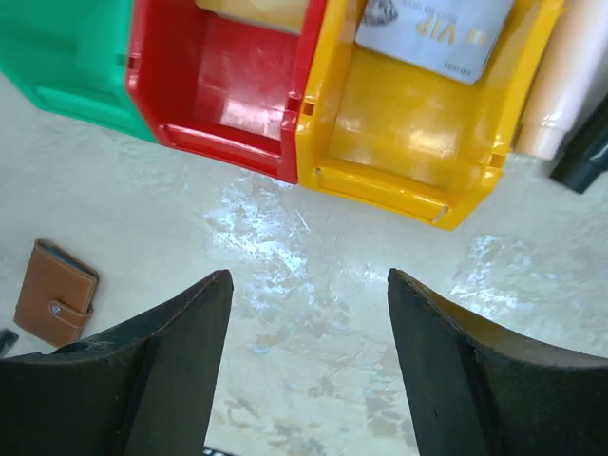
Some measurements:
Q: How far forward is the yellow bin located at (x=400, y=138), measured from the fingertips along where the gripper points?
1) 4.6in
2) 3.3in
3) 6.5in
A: 3
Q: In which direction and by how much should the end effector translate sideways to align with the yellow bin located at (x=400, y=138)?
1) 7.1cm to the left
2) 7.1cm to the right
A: 2
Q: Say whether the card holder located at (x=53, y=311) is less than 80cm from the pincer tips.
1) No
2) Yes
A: 2
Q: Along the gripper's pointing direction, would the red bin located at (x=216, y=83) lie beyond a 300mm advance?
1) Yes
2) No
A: 2
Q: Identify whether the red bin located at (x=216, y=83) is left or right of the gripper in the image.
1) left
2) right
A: 1
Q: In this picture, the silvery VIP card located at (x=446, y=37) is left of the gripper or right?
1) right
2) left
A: 1
